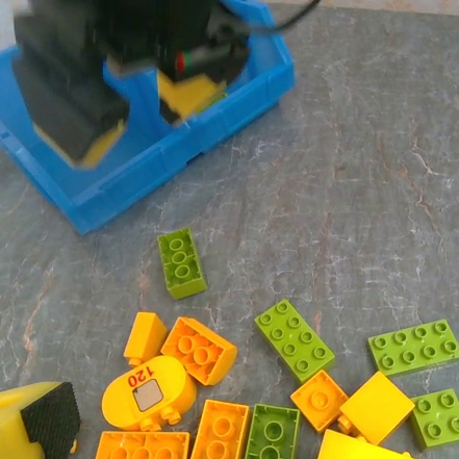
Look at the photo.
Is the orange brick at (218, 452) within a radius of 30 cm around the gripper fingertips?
yes
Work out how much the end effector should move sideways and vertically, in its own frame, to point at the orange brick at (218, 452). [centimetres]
3.8 left, 17.0 down
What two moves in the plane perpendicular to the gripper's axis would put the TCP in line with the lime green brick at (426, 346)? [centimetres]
11.4 right, 12.7 down
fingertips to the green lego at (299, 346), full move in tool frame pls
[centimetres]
1.8 right, 12.9 down, 18.0 forward
